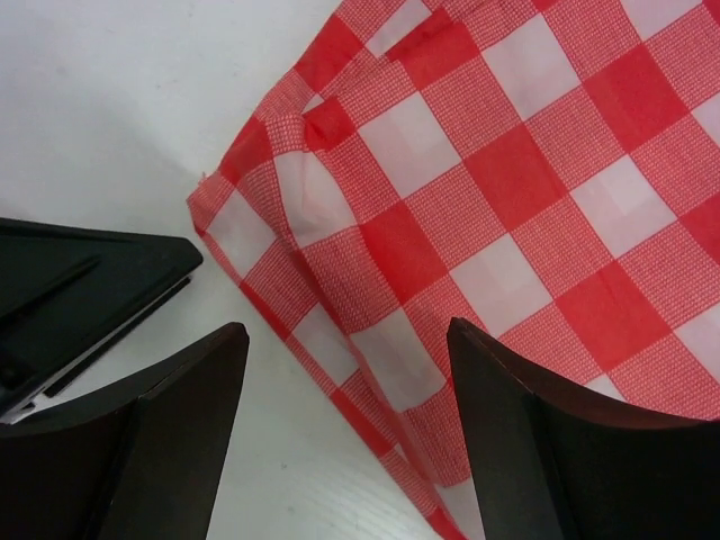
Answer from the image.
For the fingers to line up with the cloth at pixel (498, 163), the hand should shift 0.059 m to the right.
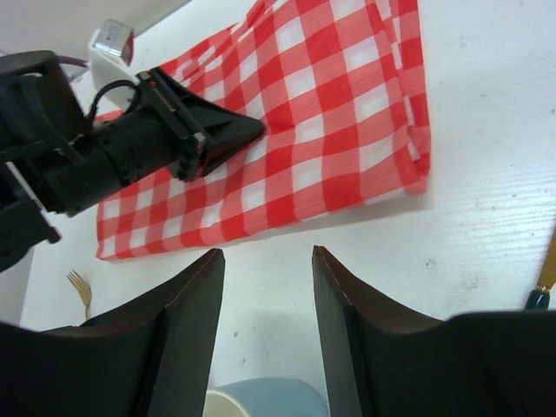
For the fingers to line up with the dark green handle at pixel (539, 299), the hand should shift 0.170 m to the right.
